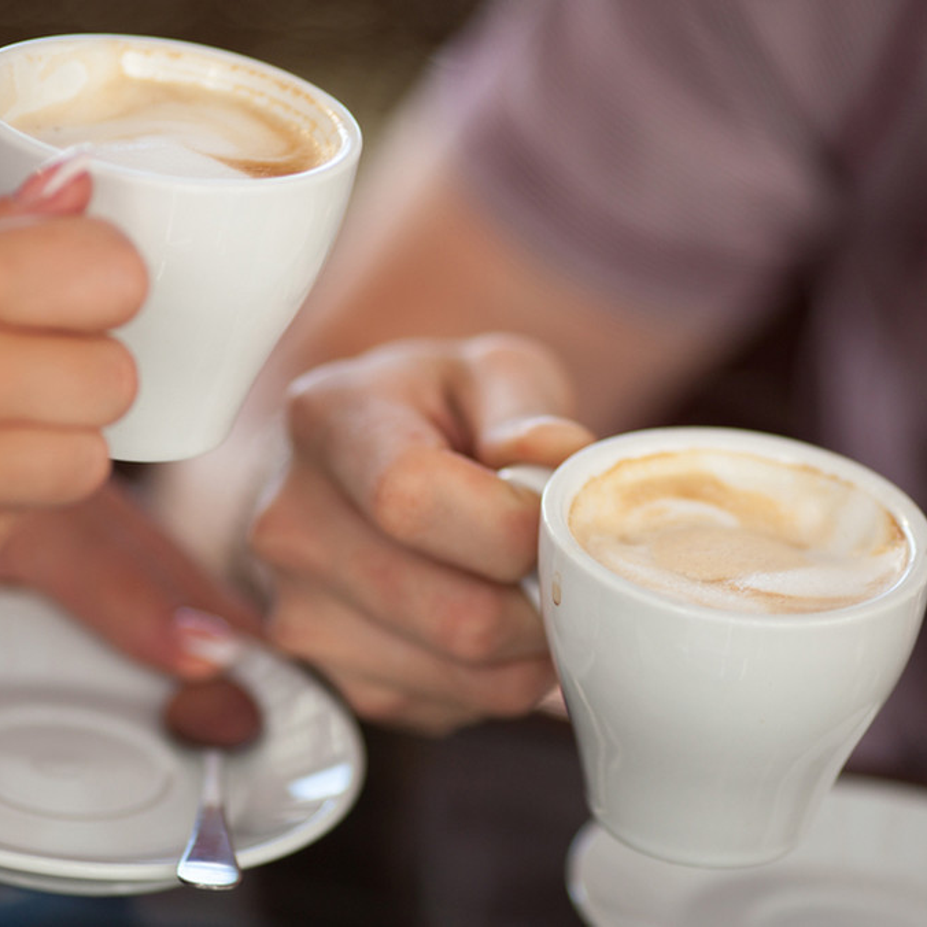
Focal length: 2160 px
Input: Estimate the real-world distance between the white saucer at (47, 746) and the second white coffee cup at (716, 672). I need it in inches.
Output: roughly 7.0 in
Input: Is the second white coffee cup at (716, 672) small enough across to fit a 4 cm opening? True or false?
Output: false
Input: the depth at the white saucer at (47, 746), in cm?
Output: roughly 51.9 cm
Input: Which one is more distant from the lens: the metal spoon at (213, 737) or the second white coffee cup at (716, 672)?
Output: the metal spoon
